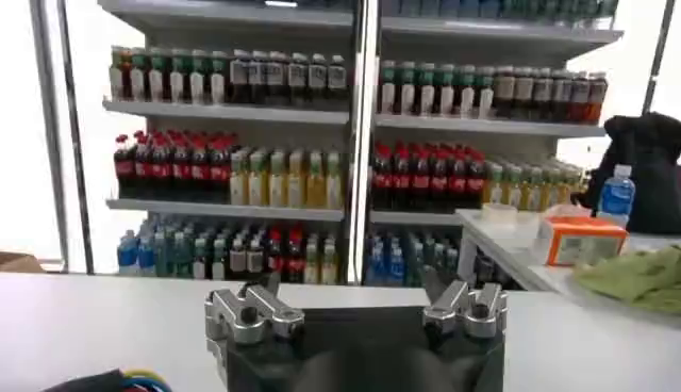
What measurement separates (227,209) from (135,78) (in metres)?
0.57

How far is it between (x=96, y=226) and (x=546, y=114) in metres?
2.34

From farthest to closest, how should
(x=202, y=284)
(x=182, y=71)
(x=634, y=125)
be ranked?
1. (x=182, y=71)
2. (x=634, y=125)
3. (x=202, y=284)

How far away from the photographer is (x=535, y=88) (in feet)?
4.24

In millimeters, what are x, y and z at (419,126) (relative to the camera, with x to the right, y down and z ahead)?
(275, -279, 1286)

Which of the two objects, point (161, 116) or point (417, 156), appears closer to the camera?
point (417, 156)

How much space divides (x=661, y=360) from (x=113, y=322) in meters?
0.71

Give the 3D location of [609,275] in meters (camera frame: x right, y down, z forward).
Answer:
(0.465, 0.127, 0.612)

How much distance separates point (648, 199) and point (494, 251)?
1.753 ft

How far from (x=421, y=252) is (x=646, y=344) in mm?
898

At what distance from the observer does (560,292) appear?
0.62 metres

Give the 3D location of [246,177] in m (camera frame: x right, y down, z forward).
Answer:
(-0.367, -0.095, 1.314)

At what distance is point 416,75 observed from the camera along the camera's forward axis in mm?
1286

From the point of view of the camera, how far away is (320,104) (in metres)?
1.32

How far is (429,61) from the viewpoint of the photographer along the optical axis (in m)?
1.53

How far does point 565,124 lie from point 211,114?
4.298ft

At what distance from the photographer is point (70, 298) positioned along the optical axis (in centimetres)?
50.3

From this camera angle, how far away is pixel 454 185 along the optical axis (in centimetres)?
132.9

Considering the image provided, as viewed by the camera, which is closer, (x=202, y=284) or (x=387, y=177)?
(x=202, y=284)

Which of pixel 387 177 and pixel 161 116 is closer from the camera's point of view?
pixel 387 177

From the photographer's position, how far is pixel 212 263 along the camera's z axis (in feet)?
4.58

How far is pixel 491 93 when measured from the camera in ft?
4.22

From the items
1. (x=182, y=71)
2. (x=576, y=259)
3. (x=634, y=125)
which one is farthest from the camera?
(x=182, y=71)
